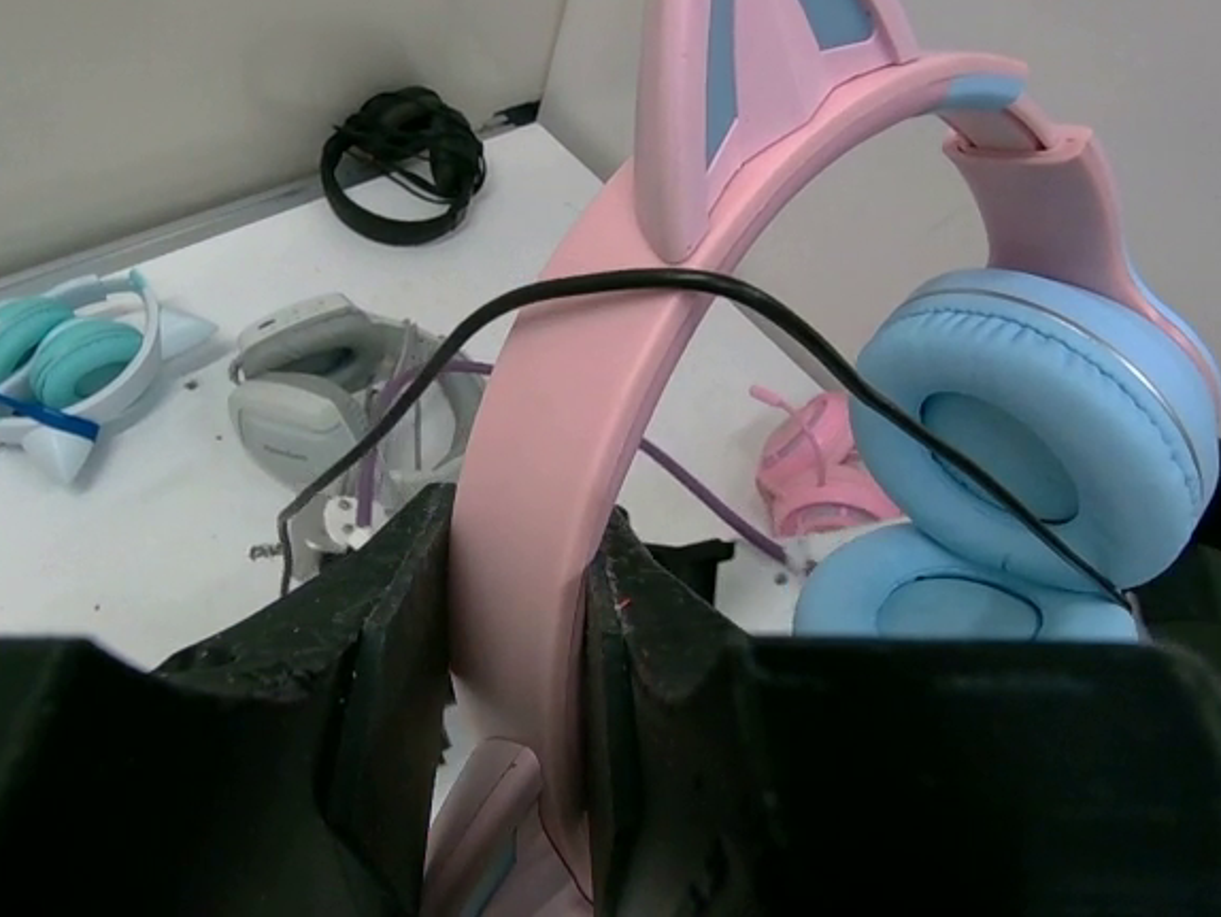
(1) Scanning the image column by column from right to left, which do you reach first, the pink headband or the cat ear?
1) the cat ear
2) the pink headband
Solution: 1
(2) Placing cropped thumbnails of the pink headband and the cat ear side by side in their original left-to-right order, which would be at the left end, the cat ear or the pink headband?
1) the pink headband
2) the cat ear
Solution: 1
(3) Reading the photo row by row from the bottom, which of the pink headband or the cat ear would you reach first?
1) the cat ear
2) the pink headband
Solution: 2
